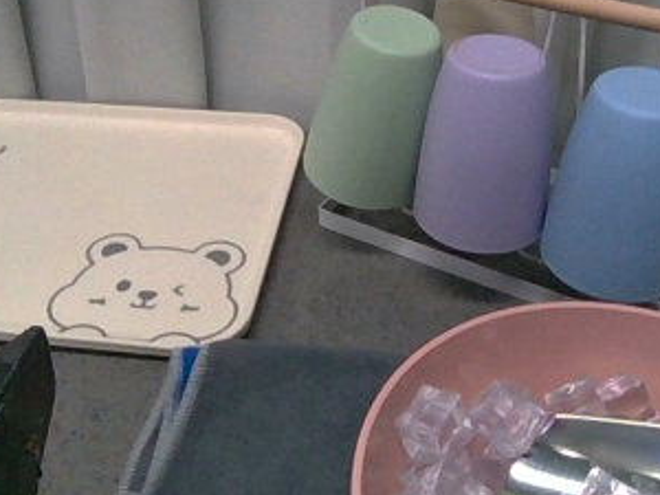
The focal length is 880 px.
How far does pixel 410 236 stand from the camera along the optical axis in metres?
0.58

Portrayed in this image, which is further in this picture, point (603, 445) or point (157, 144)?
point (157, 144)

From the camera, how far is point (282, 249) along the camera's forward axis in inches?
23.27

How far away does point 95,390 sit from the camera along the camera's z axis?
48.7cm

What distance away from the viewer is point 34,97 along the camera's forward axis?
0.74 m

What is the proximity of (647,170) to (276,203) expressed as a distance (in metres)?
0.28

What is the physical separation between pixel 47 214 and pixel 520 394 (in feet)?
1.25

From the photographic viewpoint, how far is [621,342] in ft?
1.28

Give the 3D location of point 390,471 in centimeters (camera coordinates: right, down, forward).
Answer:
(2.3, 8.5, 34.5)

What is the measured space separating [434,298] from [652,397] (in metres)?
0.18

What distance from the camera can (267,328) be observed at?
0.53 meters

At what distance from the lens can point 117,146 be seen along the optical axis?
688 mm

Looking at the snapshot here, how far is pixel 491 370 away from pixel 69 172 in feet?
1.30

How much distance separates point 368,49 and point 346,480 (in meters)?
0.23

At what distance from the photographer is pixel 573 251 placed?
463 millimetres

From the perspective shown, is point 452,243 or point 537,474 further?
point 452,243

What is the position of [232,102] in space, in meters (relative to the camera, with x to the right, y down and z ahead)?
(-0.082, -0.122, 0.725)

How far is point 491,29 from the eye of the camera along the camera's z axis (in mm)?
545

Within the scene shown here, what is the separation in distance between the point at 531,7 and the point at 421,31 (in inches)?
3.27

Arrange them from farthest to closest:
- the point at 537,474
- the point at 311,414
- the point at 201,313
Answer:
1. the point at 201,313
2. the point at 311,414
3. the point at 537,474

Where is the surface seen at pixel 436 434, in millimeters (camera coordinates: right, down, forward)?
(42, 73, 355)

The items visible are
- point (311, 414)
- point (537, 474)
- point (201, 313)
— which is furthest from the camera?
point (201, 313)
